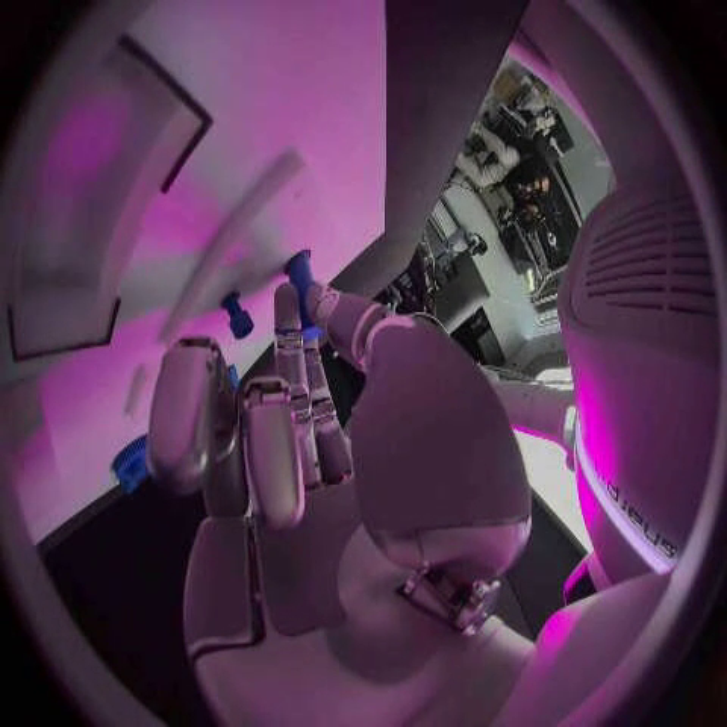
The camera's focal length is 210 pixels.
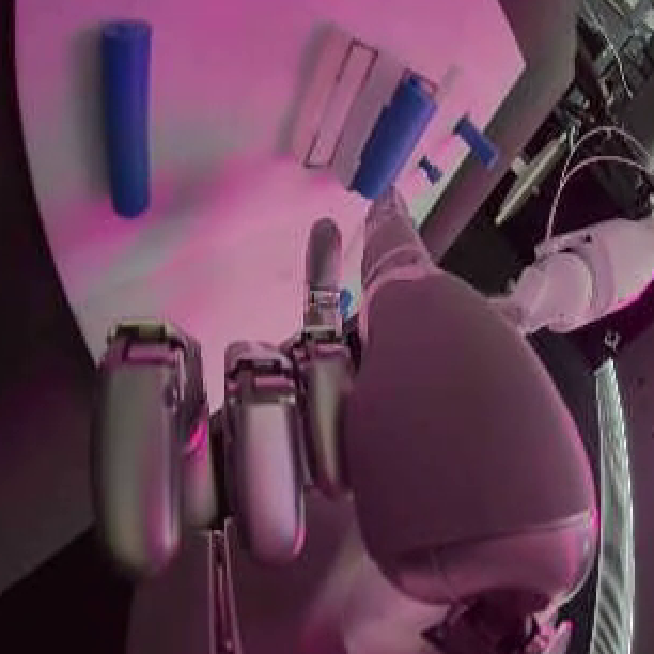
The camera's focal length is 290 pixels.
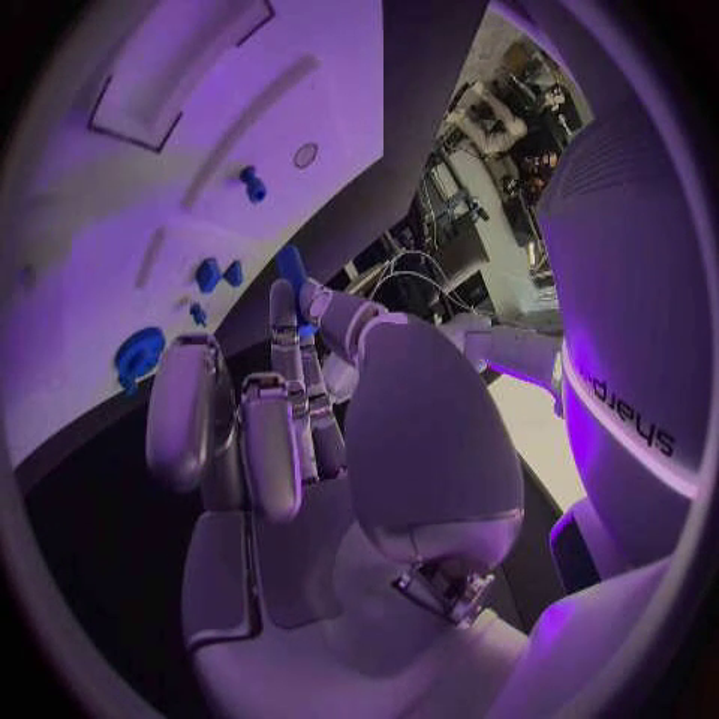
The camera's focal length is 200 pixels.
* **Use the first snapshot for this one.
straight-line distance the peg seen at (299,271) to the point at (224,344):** 81 mm
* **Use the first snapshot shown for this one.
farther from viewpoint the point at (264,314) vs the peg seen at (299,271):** The point at (264,314)
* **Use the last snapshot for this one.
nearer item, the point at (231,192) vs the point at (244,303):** The point at (231,192)
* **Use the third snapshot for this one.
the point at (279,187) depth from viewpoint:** 145 mm
